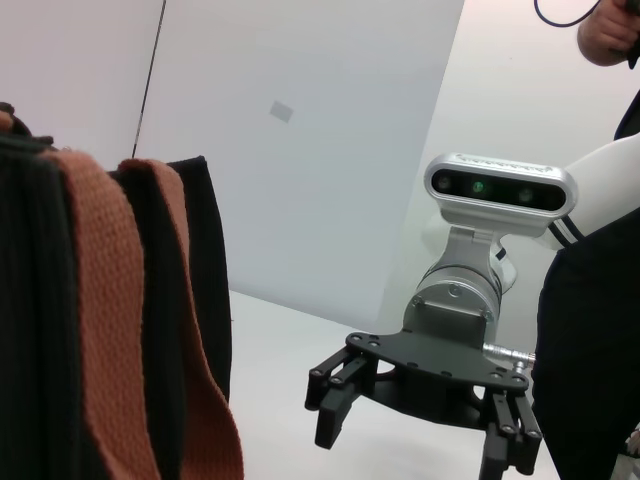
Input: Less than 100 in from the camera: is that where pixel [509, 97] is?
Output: yes
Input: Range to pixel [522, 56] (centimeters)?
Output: 161 cm
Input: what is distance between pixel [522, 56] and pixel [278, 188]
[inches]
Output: 41 in
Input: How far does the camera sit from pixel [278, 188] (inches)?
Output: 34 in
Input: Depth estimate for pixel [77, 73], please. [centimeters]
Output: 72 cm
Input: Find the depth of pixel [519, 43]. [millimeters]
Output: 1603 mm
